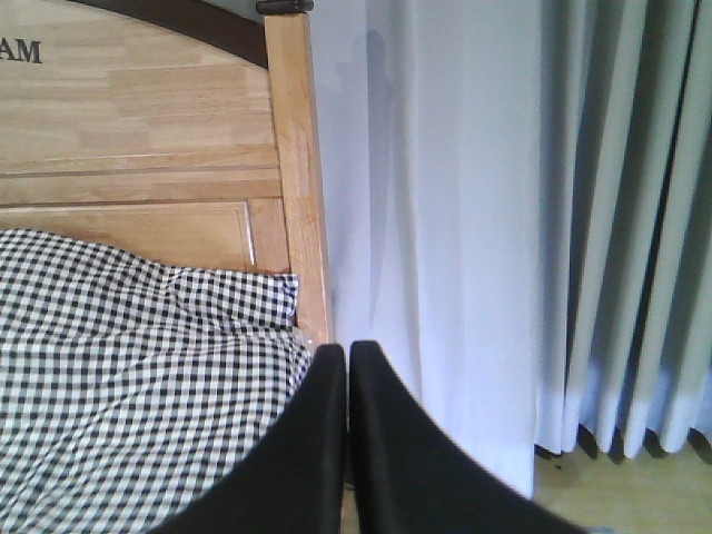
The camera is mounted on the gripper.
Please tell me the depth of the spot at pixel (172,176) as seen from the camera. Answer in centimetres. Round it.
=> 97
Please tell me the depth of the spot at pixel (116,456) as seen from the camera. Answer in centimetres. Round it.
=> 71
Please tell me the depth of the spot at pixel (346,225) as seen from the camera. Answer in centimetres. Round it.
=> 109
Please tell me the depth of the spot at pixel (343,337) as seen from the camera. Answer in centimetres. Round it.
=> 112
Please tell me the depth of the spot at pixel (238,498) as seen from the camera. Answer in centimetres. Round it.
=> 7
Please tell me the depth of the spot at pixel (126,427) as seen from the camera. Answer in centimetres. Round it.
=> 76
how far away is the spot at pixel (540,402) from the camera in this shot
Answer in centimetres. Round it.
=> 128
